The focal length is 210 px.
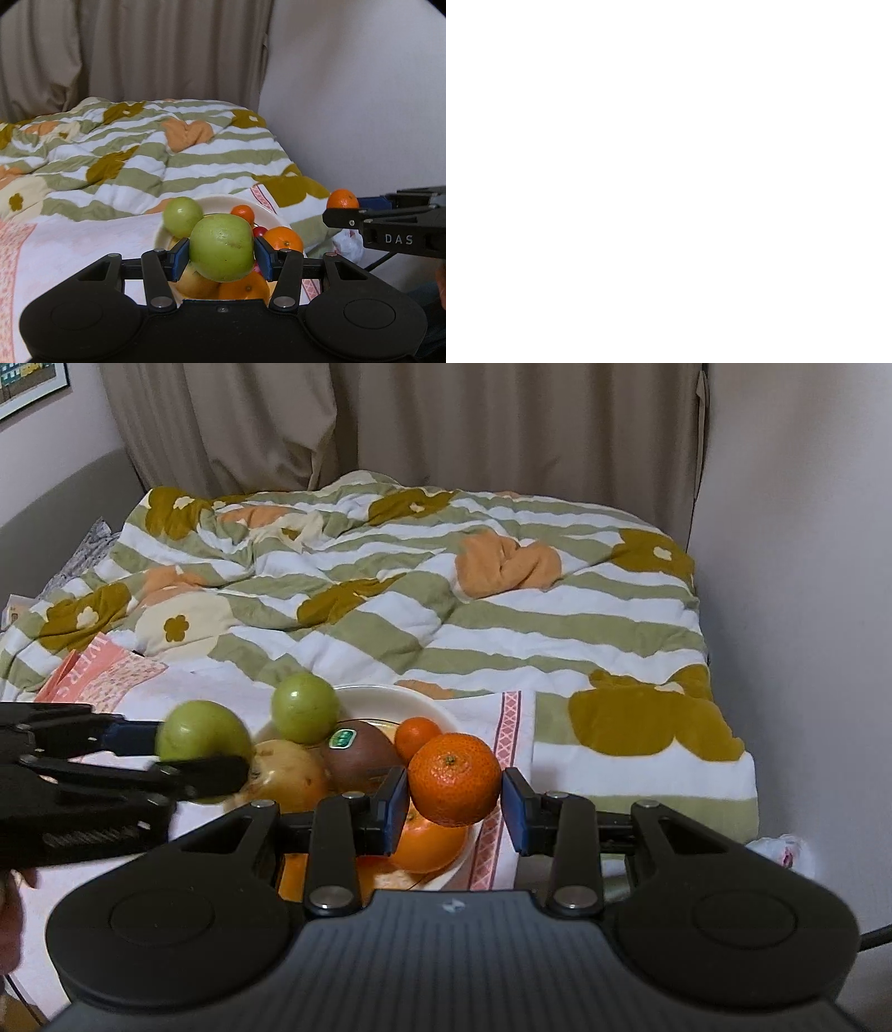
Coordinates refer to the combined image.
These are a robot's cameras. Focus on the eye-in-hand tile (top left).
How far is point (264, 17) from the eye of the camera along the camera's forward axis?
2.884 ft

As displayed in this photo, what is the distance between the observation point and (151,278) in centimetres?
7.8

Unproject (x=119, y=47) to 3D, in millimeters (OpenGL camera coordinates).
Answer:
(-598, 853, -870)

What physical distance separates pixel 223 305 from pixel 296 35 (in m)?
1.146

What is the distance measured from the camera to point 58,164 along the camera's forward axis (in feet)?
1.976

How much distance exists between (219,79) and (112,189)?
1071 millimetres

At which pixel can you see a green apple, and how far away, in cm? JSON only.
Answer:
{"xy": [222, 247], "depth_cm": 12.6}

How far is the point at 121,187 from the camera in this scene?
531 millimetres

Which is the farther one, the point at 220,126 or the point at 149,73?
the point at 149,73

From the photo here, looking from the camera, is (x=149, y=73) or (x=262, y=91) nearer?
(x=149, y=73)

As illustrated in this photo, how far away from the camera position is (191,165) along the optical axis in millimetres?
730

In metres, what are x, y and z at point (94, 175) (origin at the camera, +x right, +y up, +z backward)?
(-0.422, 0.063, -0.590)

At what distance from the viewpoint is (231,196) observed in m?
0.330

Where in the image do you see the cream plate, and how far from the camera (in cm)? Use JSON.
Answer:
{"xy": [214, 200], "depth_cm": 32.4}

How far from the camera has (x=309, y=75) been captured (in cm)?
78.0

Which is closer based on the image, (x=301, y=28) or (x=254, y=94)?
(x=301, y=28)

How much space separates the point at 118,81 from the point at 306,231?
1294mm

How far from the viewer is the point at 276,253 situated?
4.38 inches

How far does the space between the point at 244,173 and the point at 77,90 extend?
1.105 metres
